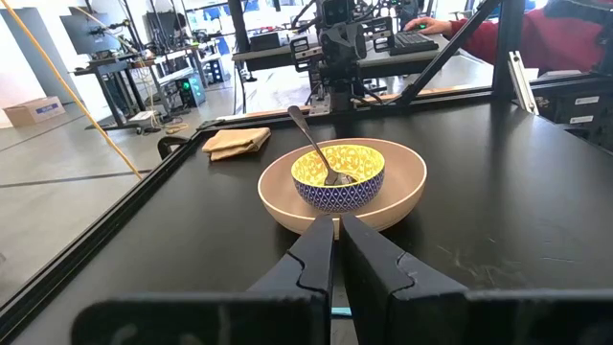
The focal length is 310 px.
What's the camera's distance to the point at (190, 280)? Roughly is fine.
Approx. 14 in.
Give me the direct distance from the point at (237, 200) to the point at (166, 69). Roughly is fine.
Approx. 195 in.
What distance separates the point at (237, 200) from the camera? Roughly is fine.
Approx. 19 in.
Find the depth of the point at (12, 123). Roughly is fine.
Approx. 190 in.
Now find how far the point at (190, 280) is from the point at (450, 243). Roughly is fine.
Approx. 11 in.
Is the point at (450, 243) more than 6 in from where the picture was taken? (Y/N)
Y.
